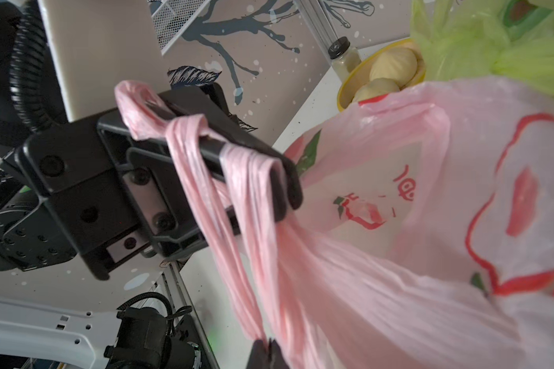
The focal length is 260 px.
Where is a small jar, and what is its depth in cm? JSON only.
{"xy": [345, 56], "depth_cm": 51.8}
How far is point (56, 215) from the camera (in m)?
0.108
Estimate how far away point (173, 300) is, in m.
0.608
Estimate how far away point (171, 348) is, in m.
0.415
